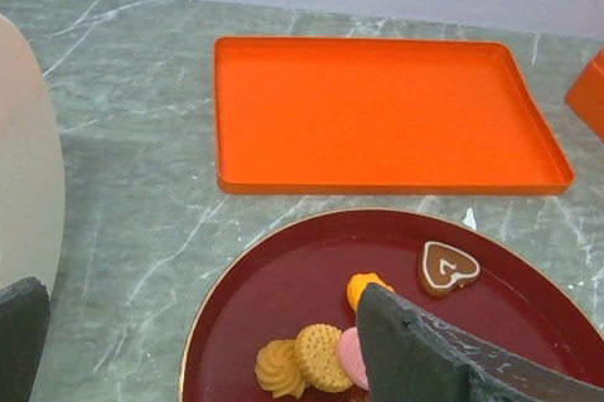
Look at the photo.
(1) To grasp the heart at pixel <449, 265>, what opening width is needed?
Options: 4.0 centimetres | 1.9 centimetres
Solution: 4.0 centimetres
